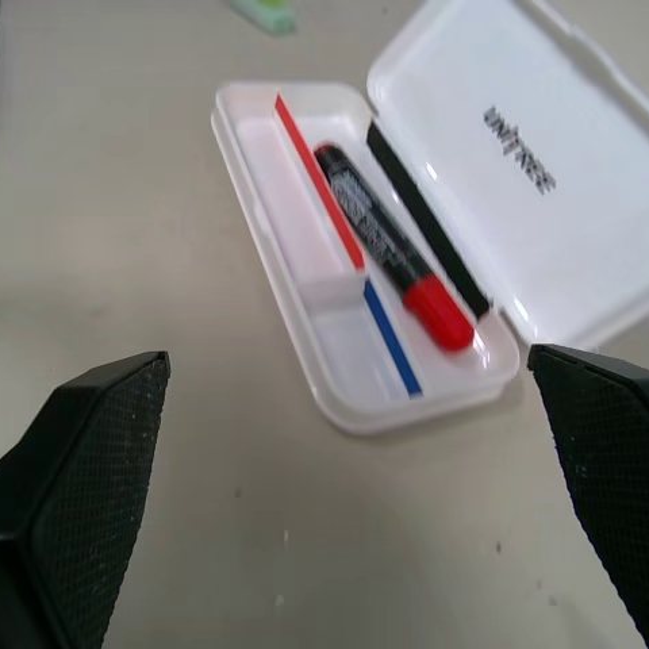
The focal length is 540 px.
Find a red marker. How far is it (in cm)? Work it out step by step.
Location: (392, 250)
Edge pixels: (375, 260), (406, 237)
Apparent size = √((406 - 375)² + (260 - 237)²) = 39 px
Physical size ≈ 1.9 cm
Distance from the camera = focal length × physical size / apparent size = 540 × 1.9 / 39 = 26.3 cm
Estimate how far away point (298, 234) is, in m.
0.269
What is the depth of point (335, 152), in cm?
29.7
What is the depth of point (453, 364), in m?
0.241
